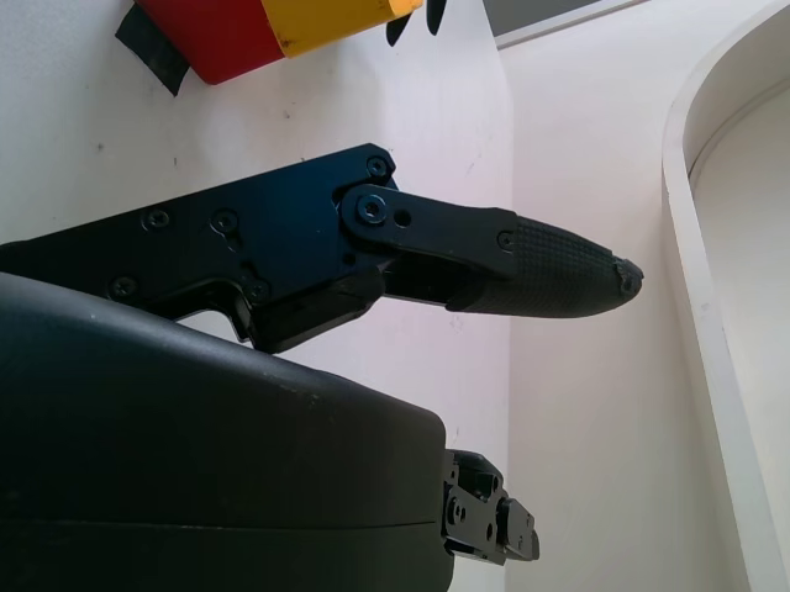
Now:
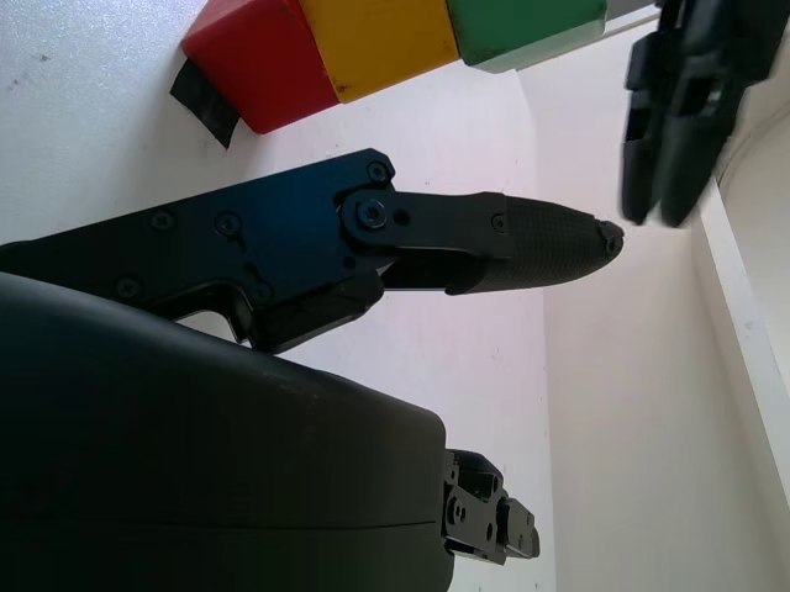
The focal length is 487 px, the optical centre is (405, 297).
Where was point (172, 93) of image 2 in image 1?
[117, 35]
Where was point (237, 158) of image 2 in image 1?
[186, 107]
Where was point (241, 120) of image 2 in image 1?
[191, 69]
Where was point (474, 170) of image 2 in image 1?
[445, 142]
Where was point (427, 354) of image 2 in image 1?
[382, 314]
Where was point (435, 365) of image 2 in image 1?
[390, 326]
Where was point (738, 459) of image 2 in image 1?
[687, 433]
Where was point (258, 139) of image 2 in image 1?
[208, 90]
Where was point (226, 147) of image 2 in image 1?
[174, 95]
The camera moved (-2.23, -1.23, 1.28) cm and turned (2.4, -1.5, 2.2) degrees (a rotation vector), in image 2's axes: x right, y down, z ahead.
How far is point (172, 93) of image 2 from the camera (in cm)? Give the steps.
Match in image 1: (117, 35)
Lens distortion: small
Without the rotation = (117, 35) rotated by (-2.4, 1.5, -2.2) degrees = (131, 75)
Shift in x = 131 − 172 = -41 px
Pixels from centre = 131 − 405 = -274 px
Depth = (focal length × move right − pixels from centre × move ahead) ÷ shift = (487 × (-2.23) − (-274) × 1.28) ÷ (-41) = (-1086.01 − (-350.72)) ÷ (-41) = -735.29 ÷ (-41) = 17.9 cm
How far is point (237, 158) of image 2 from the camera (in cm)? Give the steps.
Match in image 1: (186, 107)
Lens distortion: small
Without the rotation = (186, 107) rotated by (-2.4, 1.5, -2.2) degrees = (198, 140)
Shift in x = 198 − 237 = -39 px
Pixels from centre = 198 − 405 = -207 px
Depth = (focal length × move right − pixels from centre × move ahead) ÷ shift = (487 × (-2.23) − (-207) × 1.28) ÷ (-39) = (-1086.01 − (-264.96)) ÷ (-39) = -821.05 ÷ (-39) = 21.1 cm
